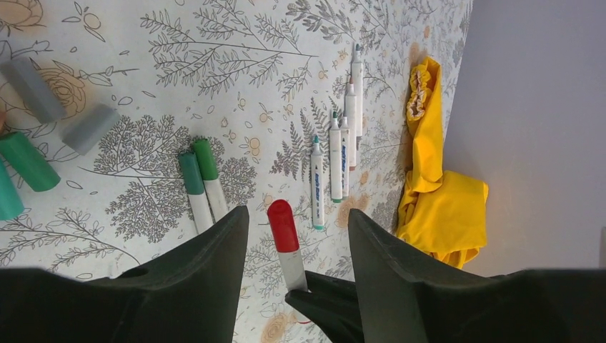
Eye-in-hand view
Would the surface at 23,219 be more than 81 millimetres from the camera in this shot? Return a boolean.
true
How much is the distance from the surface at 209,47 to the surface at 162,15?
about 3.6 centimetres
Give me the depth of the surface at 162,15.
about 19.1 centimetres
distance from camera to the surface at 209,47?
about 21.9 centimetres
